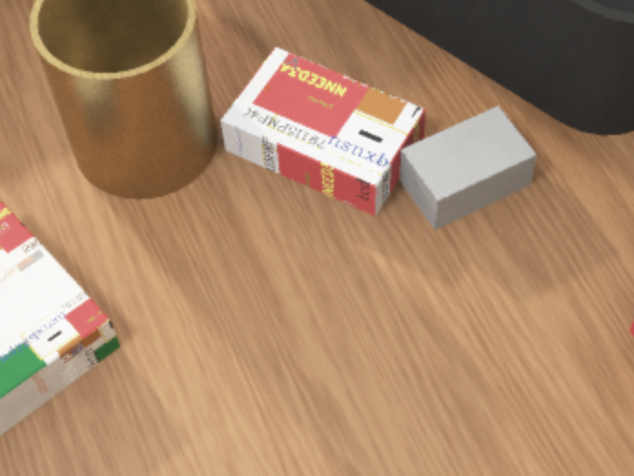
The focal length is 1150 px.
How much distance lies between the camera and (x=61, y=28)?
50.0 centimetres

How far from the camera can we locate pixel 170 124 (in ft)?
1.608

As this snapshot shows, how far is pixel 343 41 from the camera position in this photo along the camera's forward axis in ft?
1.879

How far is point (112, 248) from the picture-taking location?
1.678 ft

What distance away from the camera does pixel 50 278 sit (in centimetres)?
47.5

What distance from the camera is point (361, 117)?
516 millimetres

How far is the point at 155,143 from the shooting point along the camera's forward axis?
1.622 feet

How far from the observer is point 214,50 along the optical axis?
57.2 centimetres

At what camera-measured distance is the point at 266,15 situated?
1.914 feet
